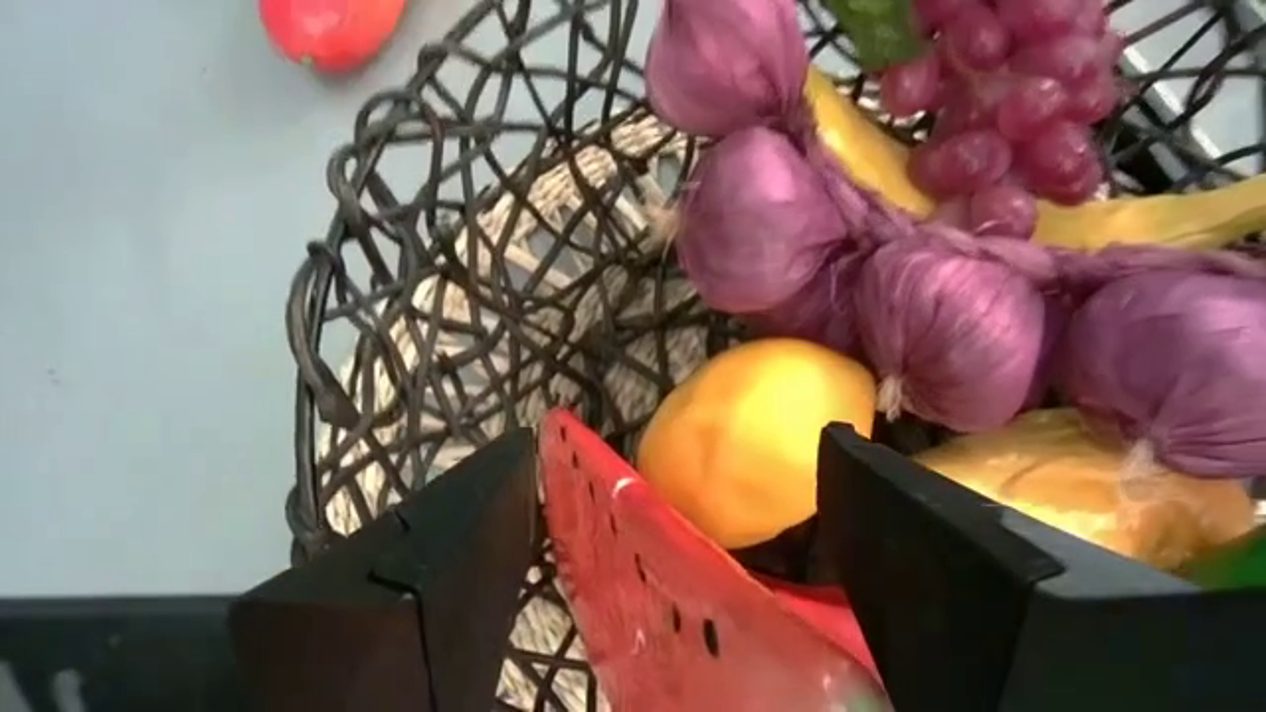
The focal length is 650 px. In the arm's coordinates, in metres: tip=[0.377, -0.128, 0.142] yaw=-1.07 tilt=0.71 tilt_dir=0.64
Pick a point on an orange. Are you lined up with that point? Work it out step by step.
Orange: pixel (752, 440)
Spot straight below the gripper: (699, 503)
Offset right in the picture ≈ 0.014 m
Offset up in the picture ≈ 0.016 m
Picture right, in the arm's axes = (cos(yaw), sin(yaw)) = (cos(-1.07), sin(-1.07)) = (0.480, -0.877)
Picture up, in the arm's axes = (-sin(yaw), cos(yaw)) = (0.877, 0.480)
Move = offset right × picture right + offset up × picture up = 0.014 × (0.480, -0.877) + 0.016 × (0.877, 0.480) = (0.021, -0.005) m
New position = tip + move = (0.377, -0.128) + (0.021, -0.005) = (0.398, -0.133) m
Distance to move = √(0.021² + (-0.005)²) = 0.022 m
Lined up (within 0.02 m)? 0.022 ≥ 0.02, so no
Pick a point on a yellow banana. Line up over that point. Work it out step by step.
Yellow banana: pixel (1108, 214)
Spot straight below the gripper: (699, 503)
Offset right in the picture ≈ 0.119 m
Offset up in the picture ≈ 0.078 m
Picture right, in the arm's axes = (cos(yaw), sin(yaw)) = (cos(-1.07), sin(-1.07)) = (0.480, -0.877)
Picture up, in the arm's axes = (-sin(yaw), cos(yaw)) = (0.877, 0.480)
Move = offset right × picture right + offset up × picture up = 0.119 × (0.480, -0.877) + 0.078 × (0.877, 0.480) = (0.126, -0.067) m
New position = tip + move = (0.377, -0.128) + (0.126, -0.067) = (0.503, -0.195) m
Distance to move = √(0.126² + (-0.067)²) = 0.143 m
Lined up before the move (within 0.02 m)? 0.143 ≥ 0.02, so no
